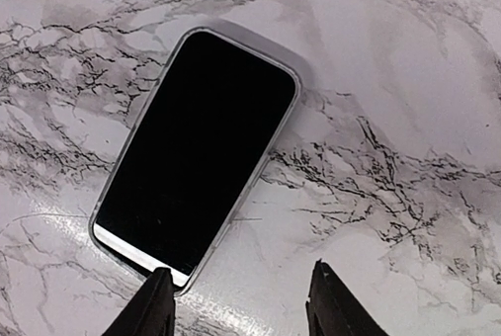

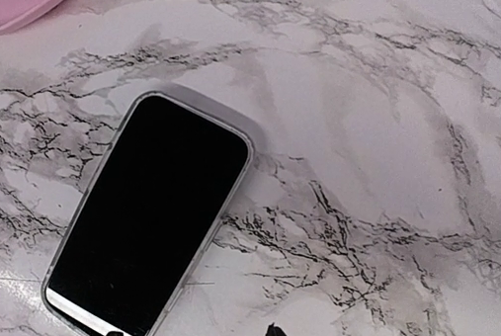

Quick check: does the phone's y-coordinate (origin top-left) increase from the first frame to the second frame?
yes
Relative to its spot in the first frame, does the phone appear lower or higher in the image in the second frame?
lower
